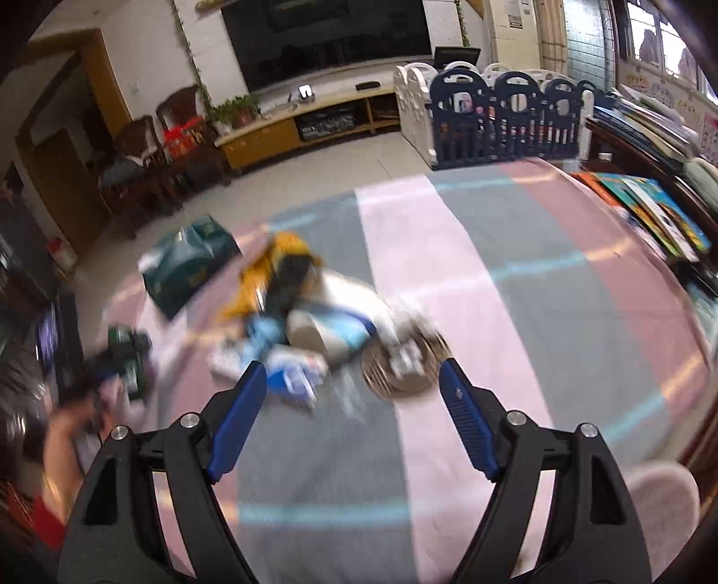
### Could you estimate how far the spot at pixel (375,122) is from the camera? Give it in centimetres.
194.5 centimetres.

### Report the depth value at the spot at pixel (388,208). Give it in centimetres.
41.3 centimetres.

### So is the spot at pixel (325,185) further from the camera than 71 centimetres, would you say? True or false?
True.

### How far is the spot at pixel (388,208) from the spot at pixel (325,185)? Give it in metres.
1.322 metres.

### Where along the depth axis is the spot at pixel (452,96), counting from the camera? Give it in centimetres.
110.0 centimetres.

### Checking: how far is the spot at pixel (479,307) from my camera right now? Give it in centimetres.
26.6 centimetres.

